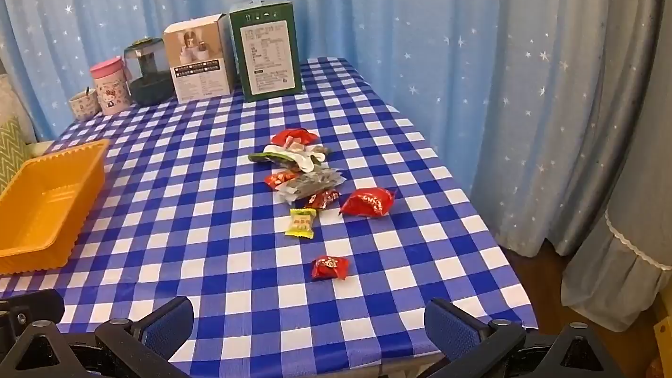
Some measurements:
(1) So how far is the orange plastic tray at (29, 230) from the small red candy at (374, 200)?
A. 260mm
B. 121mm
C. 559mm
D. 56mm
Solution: C. 559mm
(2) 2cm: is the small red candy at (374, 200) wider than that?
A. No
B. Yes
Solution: B. Yes
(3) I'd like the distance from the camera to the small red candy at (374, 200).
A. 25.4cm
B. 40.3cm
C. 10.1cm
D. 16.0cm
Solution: B. 40.3cm
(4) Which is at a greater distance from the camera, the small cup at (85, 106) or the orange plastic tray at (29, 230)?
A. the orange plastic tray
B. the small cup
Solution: B. the small cup
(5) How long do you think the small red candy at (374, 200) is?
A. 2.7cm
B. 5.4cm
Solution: B. 5.4cm
